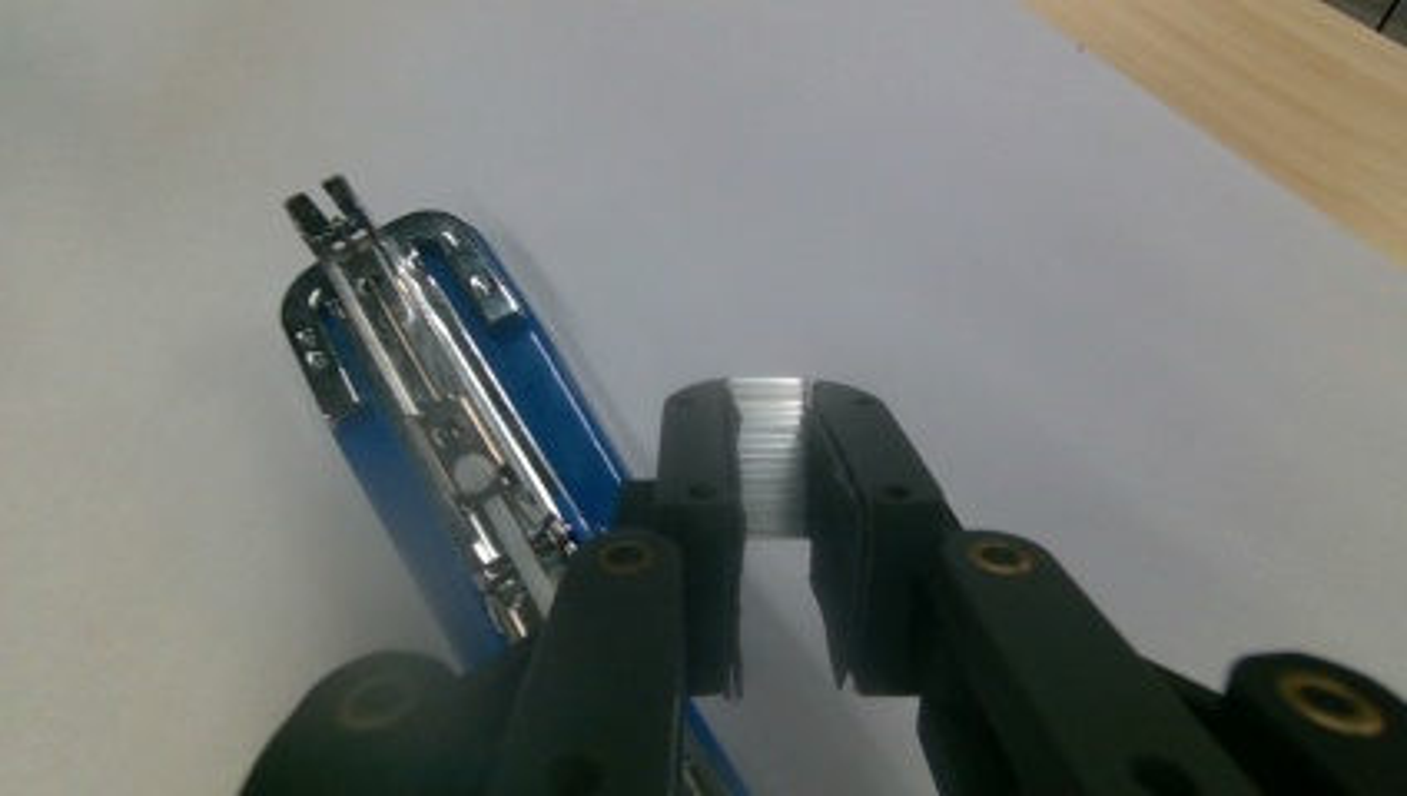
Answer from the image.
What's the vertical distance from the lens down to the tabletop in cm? The camera is at 16.3 centimeters.
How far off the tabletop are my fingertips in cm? I'd estimate 5.8 centimeters.
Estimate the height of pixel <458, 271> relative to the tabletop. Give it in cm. It's 1.7 centimeters up.
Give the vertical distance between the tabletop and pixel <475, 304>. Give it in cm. Its height is 1.6 centimeters.
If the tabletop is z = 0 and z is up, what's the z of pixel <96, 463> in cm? It's 0.0 centimeters up.
